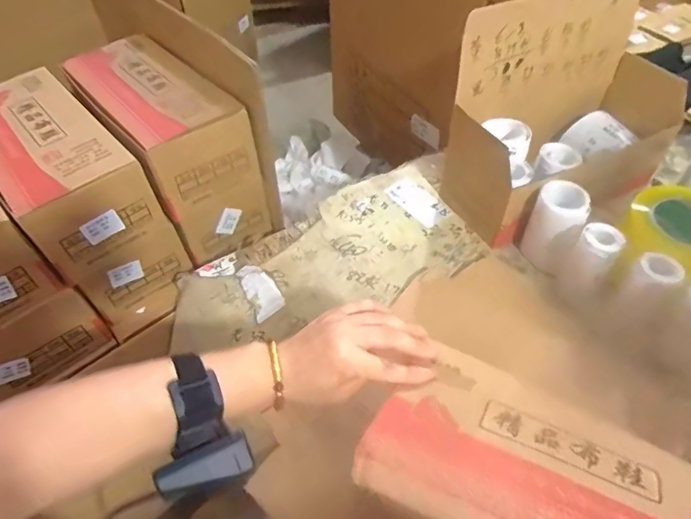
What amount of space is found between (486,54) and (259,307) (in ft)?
1.380

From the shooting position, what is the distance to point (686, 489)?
0.314 metres

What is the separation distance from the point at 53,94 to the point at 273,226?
32.9 cm

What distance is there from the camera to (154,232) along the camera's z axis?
22.77 inches

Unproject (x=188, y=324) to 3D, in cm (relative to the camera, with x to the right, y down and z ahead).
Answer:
(-19.6, 8.2, 58.9)

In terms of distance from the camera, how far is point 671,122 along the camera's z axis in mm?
652

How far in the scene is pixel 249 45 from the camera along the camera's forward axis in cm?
210.0

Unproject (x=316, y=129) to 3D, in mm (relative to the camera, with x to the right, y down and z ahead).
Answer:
(-80, -356, 1289)

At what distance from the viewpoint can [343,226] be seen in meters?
0.673

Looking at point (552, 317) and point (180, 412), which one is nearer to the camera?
point (180, 412)

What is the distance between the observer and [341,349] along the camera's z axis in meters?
0.387

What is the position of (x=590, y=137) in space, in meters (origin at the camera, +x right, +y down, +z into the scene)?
(0.369, -0.183, 0.702)

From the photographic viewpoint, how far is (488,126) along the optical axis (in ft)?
2.134

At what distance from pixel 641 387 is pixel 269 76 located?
8.017ft

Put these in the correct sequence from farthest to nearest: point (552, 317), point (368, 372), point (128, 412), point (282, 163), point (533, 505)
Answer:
1. point (282, 163)
2. point (552, 317)
3. point (368, 372)
4. point (128, 412)
5. point (533, 505)

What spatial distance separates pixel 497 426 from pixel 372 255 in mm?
327

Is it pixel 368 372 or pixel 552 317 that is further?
pixel 552 317

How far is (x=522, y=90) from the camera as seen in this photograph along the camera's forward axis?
0.644 metres

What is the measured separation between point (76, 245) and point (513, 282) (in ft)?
1.691

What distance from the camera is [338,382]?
388mm

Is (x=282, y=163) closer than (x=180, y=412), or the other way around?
(x=180, y=412)

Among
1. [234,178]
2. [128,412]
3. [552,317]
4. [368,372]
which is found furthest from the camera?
[234,178]

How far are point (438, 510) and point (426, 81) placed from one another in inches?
54.44
